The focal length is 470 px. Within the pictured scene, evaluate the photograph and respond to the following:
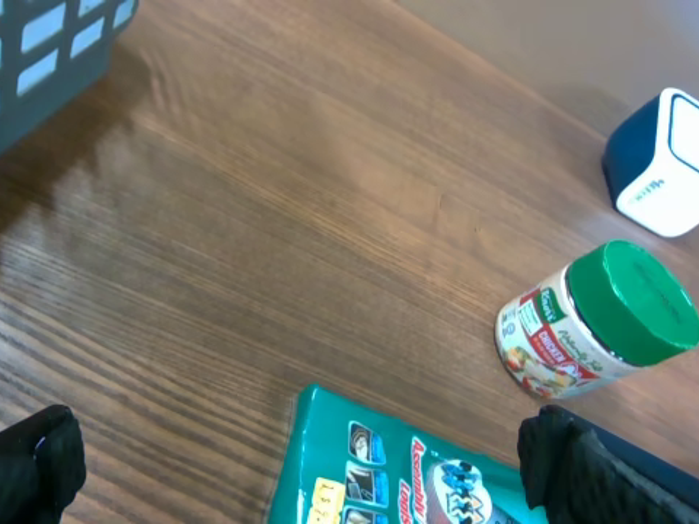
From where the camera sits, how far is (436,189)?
1.230ft

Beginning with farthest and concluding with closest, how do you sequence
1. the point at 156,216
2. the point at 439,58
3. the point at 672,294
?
the point at 439,58, the point at 672,294, the point at 156,216

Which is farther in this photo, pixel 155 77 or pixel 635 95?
pixel 635 95

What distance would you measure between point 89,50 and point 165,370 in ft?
0.541

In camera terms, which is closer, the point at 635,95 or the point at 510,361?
the point at 510,361

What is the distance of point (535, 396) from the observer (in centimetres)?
30.0

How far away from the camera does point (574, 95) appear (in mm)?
587

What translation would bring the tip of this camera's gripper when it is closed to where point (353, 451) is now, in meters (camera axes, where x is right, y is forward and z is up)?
(0.011, 0.107, -0.047)

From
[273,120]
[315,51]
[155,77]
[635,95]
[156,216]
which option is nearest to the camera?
[156,216]

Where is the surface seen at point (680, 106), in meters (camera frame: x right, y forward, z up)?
(0.329, 0.498, 0.155)

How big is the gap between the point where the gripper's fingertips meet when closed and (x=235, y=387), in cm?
12.7

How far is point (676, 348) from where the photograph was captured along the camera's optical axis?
0.803ft

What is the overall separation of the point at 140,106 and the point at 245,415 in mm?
194

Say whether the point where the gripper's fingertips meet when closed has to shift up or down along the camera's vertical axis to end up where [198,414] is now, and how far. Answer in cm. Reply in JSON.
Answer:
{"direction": "down", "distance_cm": 3.2}

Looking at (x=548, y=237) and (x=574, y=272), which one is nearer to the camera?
(x=574, y=272)

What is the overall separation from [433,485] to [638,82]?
1.791 feet

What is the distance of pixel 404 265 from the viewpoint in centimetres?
31.0

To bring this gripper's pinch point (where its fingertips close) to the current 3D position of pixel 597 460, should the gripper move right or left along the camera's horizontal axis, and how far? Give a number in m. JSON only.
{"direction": "right", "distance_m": 0.049}

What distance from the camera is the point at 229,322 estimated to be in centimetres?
22.8

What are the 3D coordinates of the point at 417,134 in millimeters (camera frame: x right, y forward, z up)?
(56, 408, 108)

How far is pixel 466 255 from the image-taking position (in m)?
0.347

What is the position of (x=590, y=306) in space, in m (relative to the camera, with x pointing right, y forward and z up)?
(0.124, 0.255, -0.023)

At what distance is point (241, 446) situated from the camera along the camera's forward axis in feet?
0.656

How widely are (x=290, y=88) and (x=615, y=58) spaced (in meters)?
0.400

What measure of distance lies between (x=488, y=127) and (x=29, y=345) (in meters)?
0.429

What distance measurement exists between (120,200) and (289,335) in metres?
0.112

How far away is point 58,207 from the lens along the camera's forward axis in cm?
21.8
